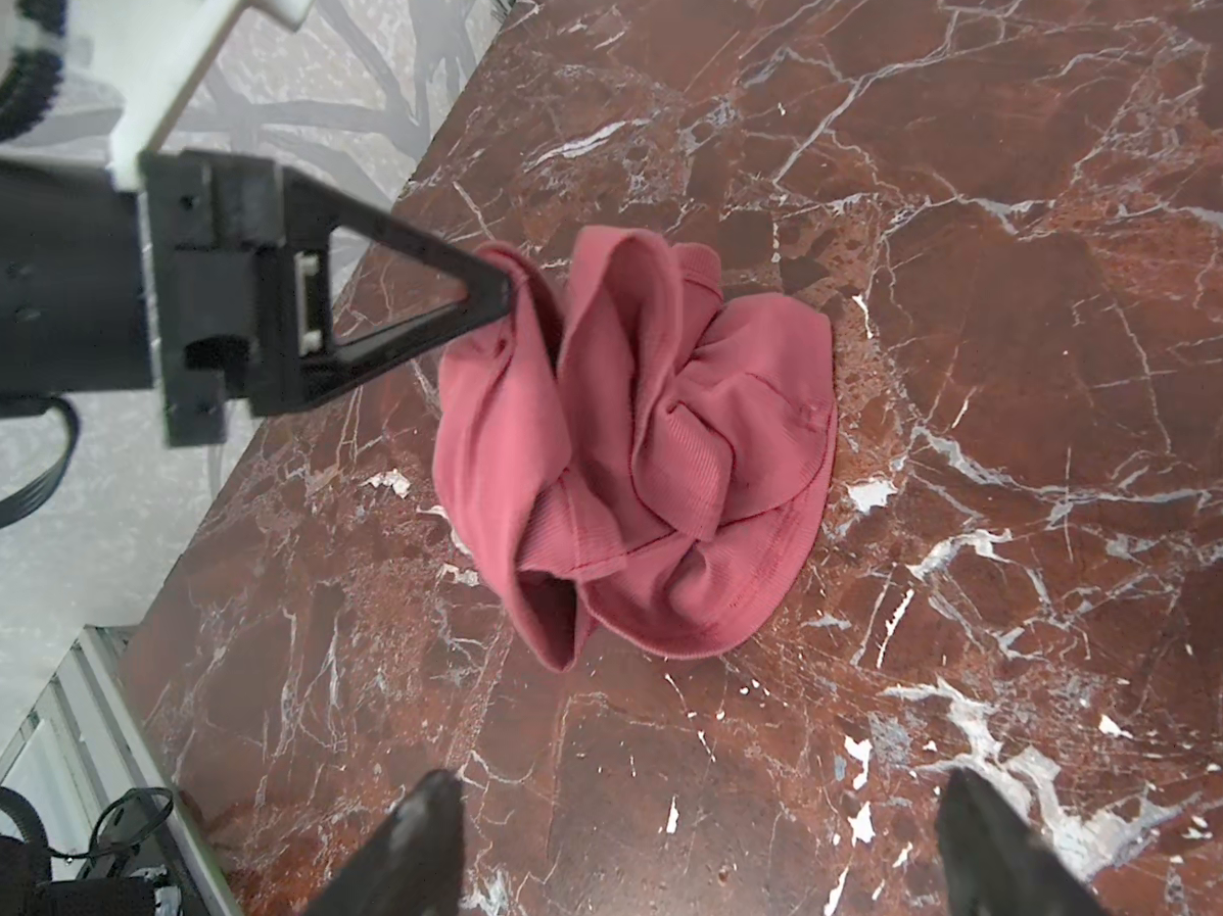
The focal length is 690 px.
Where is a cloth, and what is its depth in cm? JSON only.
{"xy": [631, 465], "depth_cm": 30.5}
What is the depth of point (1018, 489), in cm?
28.4
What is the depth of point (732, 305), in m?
0.383
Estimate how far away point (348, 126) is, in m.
0.698
